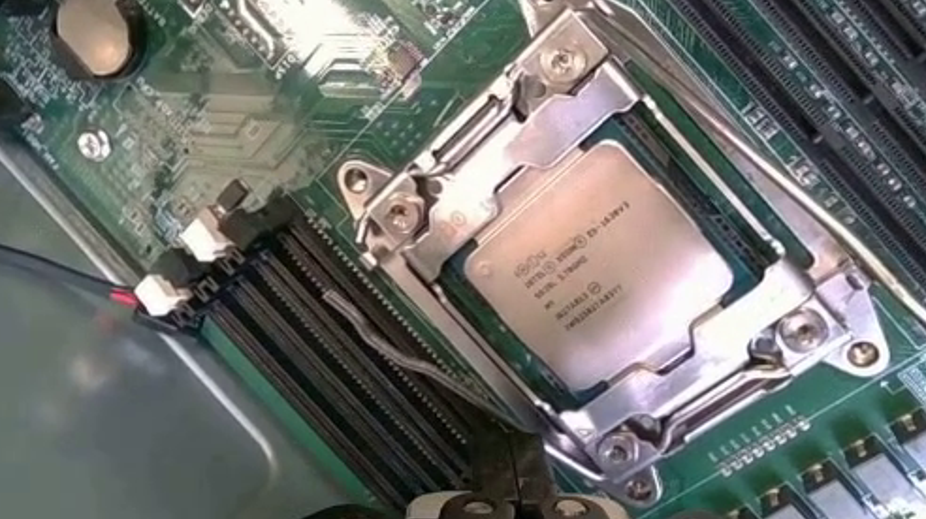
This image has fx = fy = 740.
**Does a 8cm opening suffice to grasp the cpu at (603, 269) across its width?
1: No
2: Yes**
2

